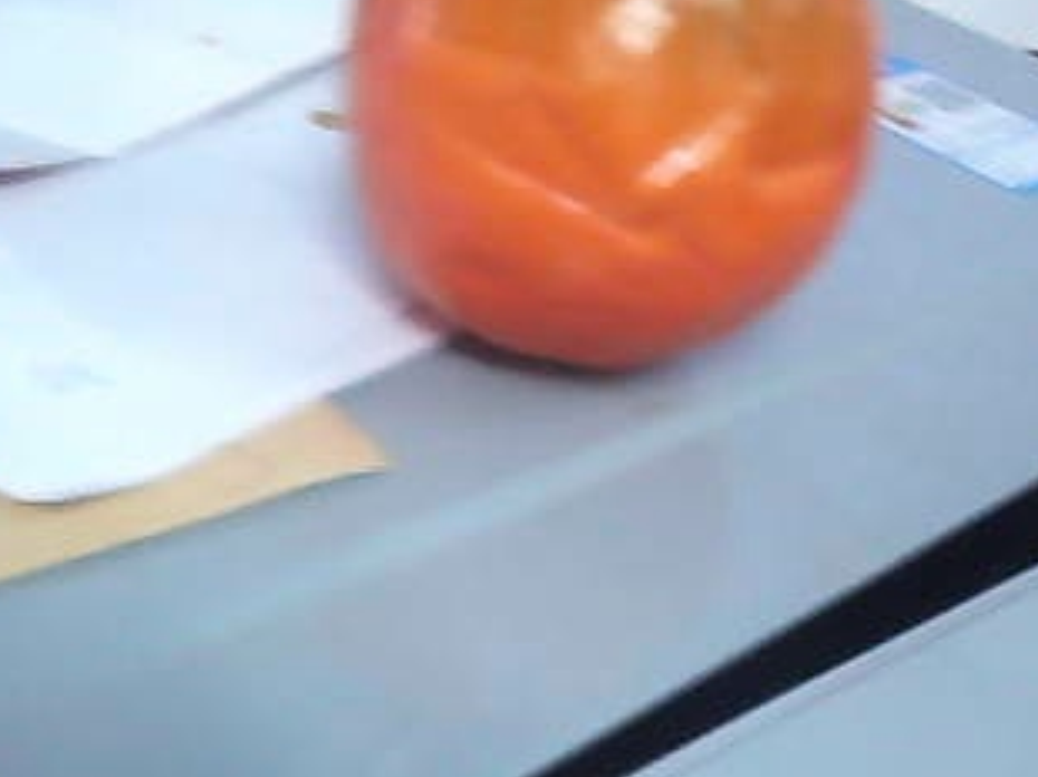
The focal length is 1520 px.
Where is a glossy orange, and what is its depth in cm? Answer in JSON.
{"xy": [614, 51], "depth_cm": 18.4}
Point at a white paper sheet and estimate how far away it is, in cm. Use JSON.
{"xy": [61, 329], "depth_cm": 21.1}
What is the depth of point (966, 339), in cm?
26.2
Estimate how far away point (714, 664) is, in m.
0.185
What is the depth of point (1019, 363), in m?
0.259
